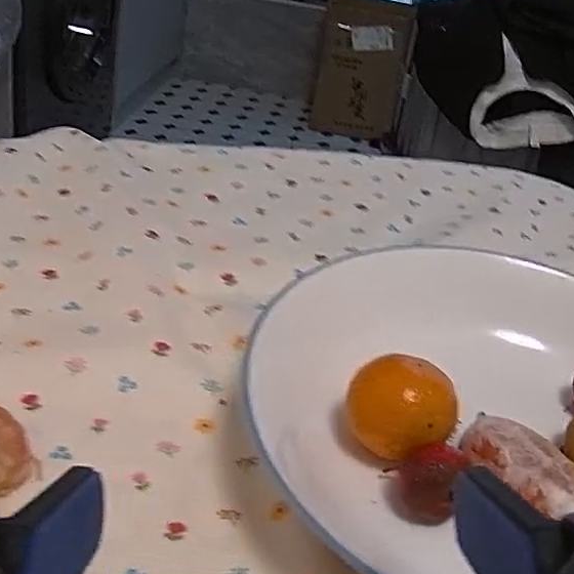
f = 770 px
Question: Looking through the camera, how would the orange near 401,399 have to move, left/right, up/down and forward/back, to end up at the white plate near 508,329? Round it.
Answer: 6 centimetres right / 2 centimetres up / 8 centimetres forward.

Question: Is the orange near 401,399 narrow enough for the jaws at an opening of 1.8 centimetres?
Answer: No.

